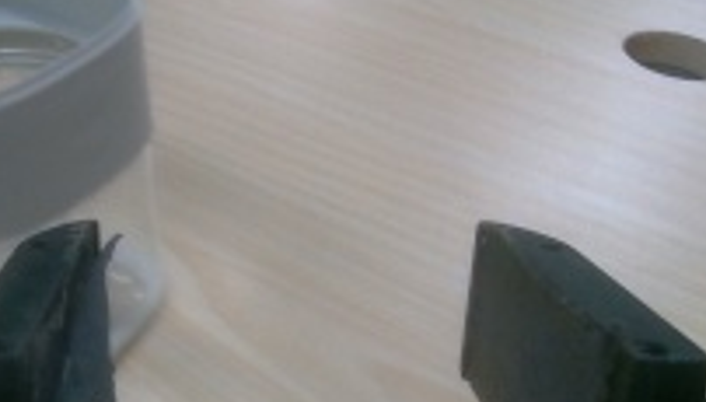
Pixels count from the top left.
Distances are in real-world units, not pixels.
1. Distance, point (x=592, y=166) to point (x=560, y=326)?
About 0.254 meters.
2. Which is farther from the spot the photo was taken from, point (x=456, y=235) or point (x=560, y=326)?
Point (x=456, y=235).
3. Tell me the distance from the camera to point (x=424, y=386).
About 0.230 meters.
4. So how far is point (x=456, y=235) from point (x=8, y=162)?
About 0.173 meters.
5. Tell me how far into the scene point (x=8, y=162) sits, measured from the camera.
About 0.151 meters.
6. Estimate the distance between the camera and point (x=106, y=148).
About 0.173 meters.
